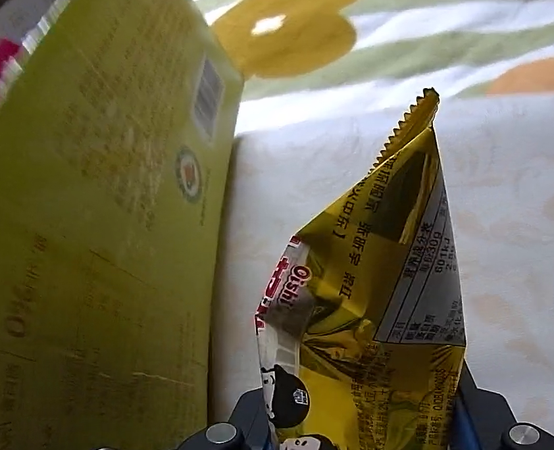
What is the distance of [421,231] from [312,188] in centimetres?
10.6

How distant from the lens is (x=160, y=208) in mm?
138

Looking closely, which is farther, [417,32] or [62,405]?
[417,32]

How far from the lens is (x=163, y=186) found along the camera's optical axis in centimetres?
14.1

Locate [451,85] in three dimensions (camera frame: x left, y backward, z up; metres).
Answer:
(-0.177, -0.387, 0.154)

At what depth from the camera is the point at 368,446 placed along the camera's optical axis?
0.239 ft

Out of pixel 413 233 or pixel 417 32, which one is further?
pixel 417 32

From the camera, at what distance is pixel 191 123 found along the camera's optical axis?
164mm

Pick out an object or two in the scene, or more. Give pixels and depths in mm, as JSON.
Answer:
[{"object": "yellow-green cardboard box", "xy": [65, 274], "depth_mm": 93}, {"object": "yellow foil snack bag", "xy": [374, 327], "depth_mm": 77}]

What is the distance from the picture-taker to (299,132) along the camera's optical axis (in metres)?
0.20

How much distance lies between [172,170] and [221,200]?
41 millimetres

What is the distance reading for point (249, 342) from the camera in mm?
157

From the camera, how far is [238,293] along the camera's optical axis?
168 millimetres

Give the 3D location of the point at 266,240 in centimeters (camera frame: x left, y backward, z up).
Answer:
(0.4, -17.4, -0.6)

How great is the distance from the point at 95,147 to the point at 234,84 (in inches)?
4.53

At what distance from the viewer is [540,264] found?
0.12 meters

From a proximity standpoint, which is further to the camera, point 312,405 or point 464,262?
point 464,262

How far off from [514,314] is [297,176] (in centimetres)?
10.9
